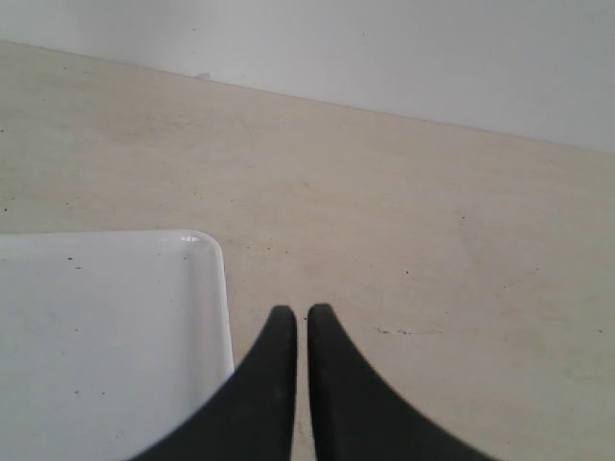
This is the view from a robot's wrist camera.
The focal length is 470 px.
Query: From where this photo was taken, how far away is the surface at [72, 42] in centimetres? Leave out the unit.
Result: 68.1
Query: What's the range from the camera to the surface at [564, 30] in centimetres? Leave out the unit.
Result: 57.8
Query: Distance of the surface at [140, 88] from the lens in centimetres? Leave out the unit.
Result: 62.6
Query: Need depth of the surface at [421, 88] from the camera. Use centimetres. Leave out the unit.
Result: 65.1
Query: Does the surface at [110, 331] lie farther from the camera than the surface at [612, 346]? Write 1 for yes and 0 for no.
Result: 0
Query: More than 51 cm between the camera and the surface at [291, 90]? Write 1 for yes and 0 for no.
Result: 1
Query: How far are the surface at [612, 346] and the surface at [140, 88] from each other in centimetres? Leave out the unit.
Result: 58.5
